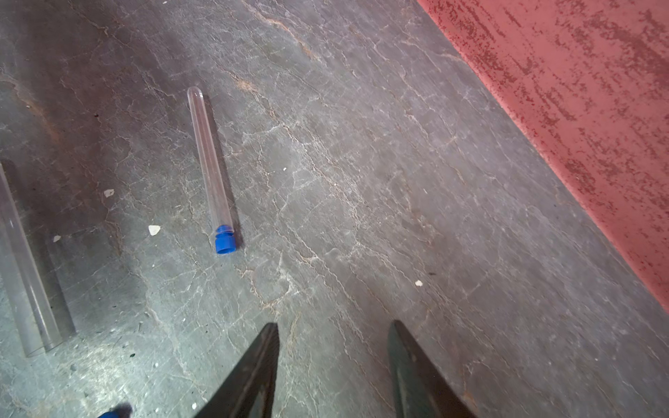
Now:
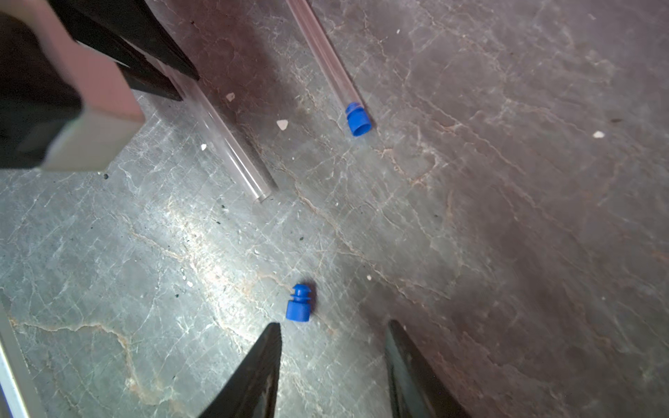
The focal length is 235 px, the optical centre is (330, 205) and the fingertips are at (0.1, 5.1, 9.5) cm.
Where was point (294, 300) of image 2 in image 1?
out of view
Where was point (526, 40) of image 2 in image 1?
[379, 198]
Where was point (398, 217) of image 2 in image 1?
[241, 340]
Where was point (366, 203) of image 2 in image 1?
[213, 322]
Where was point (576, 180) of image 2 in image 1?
[398, 321]
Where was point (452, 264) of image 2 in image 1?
[281, 395]
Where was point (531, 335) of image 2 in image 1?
out of view
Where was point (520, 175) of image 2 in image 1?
[356, 310]
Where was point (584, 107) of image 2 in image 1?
[411, 259]
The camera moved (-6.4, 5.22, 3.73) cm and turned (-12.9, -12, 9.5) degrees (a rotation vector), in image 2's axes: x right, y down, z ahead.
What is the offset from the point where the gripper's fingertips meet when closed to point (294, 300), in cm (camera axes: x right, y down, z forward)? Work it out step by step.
Match in image 1: out of view, so can't triangulate
Depth ≈ 15.5 cm
Right of the camera ≈ -2.4 cm
Down from the camera ≈ 5.8 cm
Offset = (right, down, depth) − fingertips = (-2.4, 5.8, 15.5) − (0.1, 5.1, 9.5) = (-2.5, 0.7, 6.0) cm
Is that point where the fingertips would close? no
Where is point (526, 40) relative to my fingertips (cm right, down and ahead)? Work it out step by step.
Match in image 1: (379, 198)
Lens distortion: small
With the camera's turn undone = (379, 198) rotated by (12.9, 12, -9.5) degrees = (430, 128)
Disparity in x = 430 − 526 = -96 px
Pixels from centre = 430 − 330 = 100 px
Depth = (focal length × move right − pixels from centre × move ahead) / disparity = (235 × (-6.4) − 100 × 3.73) / (-96) = (-1504 − 373) / (-96) = -1877 / (-96) = 19.6 cm
Right of the camera ≈ 16.4 cm
Down from the camera ≈ -12.9 cm
Offset = (right, down, depth) − fingertips = (16.4, -12.9, 19.6) − (0.1, 5.1, 9.5) = (16.3, -18.0, 10.1) cm
Is that point where the fingertips would close? no
